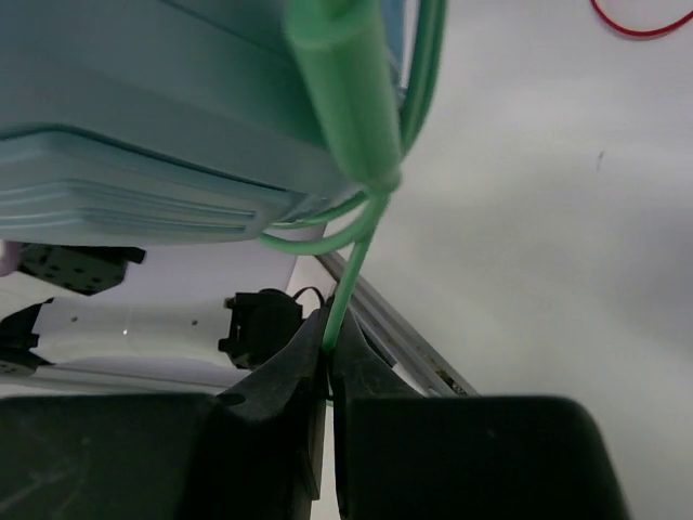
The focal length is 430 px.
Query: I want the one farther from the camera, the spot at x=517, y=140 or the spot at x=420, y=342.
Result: spot at x=420, y=342
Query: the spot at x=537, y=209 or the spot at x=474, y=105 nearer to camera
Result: spot at x=537, y=209
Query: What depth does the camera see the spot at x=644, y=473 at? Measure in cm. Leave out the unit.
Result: 21.4
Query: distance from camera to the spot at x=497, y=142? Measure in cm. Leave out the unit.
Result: 36.7
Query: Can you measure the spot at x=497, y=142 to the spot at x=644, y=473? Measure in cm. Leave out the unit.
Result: 26.1
